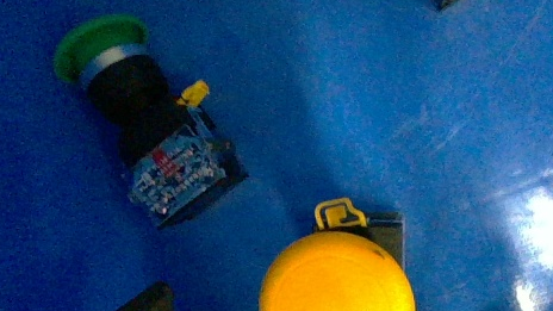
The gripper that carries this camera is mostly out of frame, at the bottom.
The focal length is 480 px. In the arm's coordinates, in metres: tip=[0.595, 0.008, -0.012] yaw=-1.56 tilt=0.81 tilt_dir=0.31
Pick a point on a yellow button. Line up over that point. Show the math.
Yellow button: at (337, 309)
Spot straight below the gripper: (369, 300)
Error right in the picture ≈ -0.007 m
Error up in the picture ≈ -0.002 m
Picture right, in the arm's axes = (cos(yaw), sin(yaw)) = (cos(-1.56), sin(-1.56)) = (0.011, -1.000)
Picture up, in the arm's axes = (-sin(yaw), cos(yaw)) = (1.000, 0.011)
Move = error right · picture right + error up · picture up = -0.007 · (0.011, -1.000) + (-0.002) · (1.000, 0.011) = (-0.002, 0.007) m
Target = tip + move = (0.595, 0.008) + (-0.002, 0.007) = (0.593, 0.015) m
Distance to move = √((-0.002)² + 0.007²) = 0.007 m
Lined up before moving (within 0.02 m)? 0.007 < 0.02, so yes
